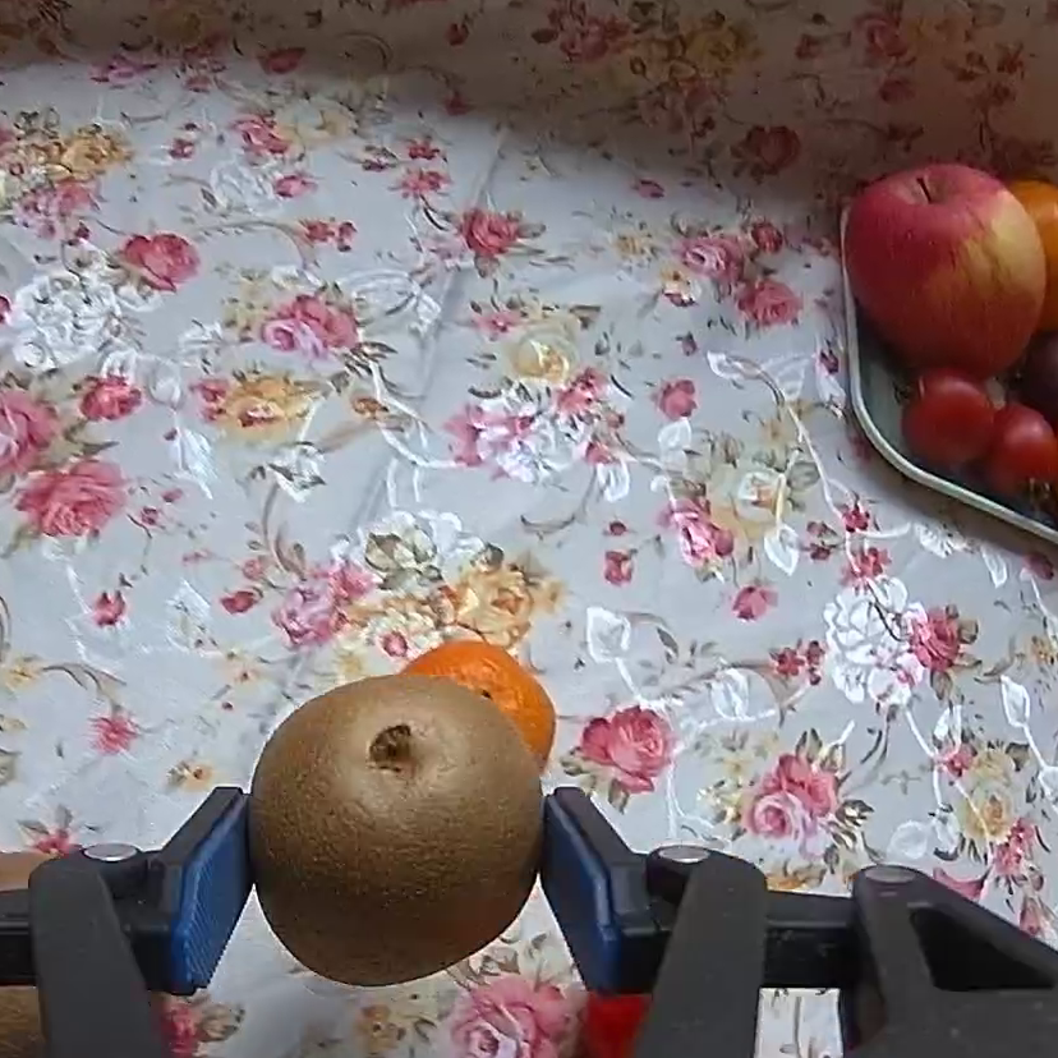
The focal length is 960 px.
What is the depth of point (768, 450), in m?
0.294
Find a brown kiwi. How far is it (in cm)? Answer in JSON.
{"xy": [398, 836], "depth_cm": 12.5}
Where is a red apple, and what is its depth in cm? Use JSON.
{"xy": [950, 267], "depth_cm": 26.6}
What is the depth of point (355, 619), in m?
0.247
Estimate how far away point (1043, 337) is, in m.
0.314
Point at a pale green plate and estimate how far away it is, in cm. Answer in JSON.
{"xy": [909, 452], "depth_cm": 30.3}
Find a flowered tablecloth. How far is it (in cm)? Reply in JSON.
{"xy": [270, 331], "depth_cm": 28.1}
